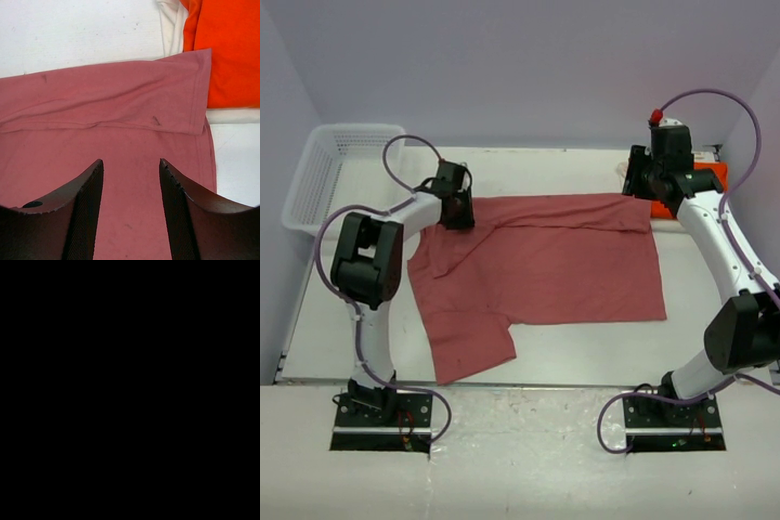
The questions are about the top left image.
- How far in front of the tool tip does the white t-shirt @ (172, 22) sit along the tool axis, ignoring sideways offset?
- 275 mm.
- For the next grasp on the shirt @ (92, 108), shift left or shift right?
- Left.
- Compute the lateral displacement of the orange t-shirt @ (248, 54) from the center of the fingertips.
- 159 mm right.
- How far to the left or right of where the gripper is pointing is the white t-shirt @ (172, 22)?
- 63 mm right.
